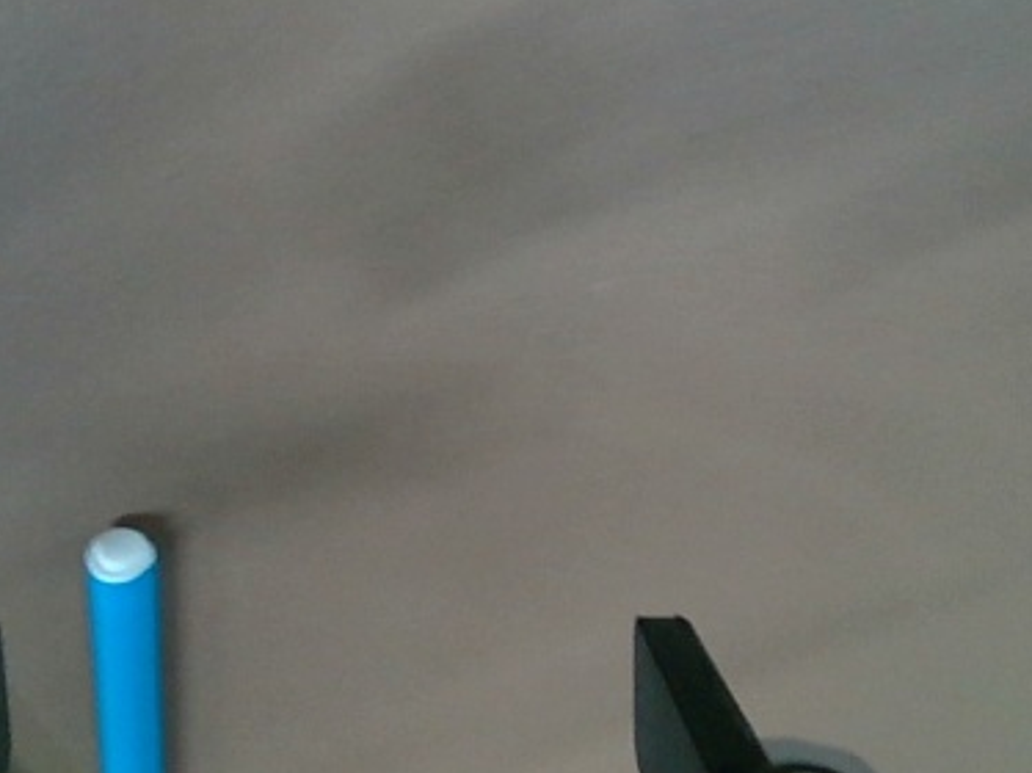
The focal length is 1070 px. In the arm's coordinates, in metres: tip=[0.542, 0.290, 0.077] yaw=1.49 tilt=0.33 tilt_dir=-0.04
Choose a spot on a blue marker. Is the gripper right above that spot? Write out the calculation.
Blue marker: at (120, 559)
Spot straight below the gripper: (334, 363)
Error right in the image ≈ -0.051 m
Error up in the image ≈ -0.049 m
Image right, in the arm's axes = (cos(yaw), sin(yaw)) = (cos(1.49), sin(1.49)) = (0.081, 0.997)
Image up, in the arm's axes = (-sin(yaw), cos(yaw)) = (-0.997, 0.081)
Move = error right × image right + error up × image up = -0.051 × (0.081, 0.997) + (-0.049) × (-0.997, 0.081) = (0.045, -0.055) m
New position = tip + move = (0.542, 0.290) + (0.045, -0.055) = (0.587, 0.235) m
Length of the move = √(0.045² + (-0.055)²) = 0.071 m
Lined up (within 0.02 m)? 0.071 ≥ 0.02, so no
